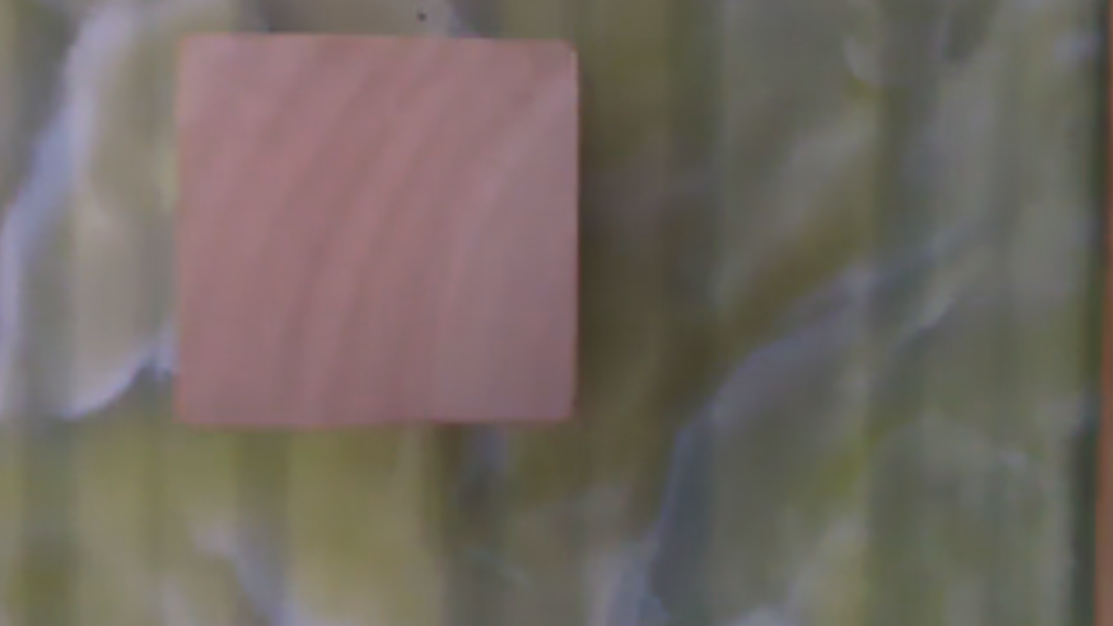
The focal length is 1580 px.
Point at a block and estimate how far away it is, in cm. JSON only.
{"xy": [372, 148], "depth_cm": 19.2}
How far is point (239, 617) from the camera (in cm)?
29.9
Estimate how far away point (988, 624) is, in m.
0.30
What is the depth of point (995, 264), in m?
0.30
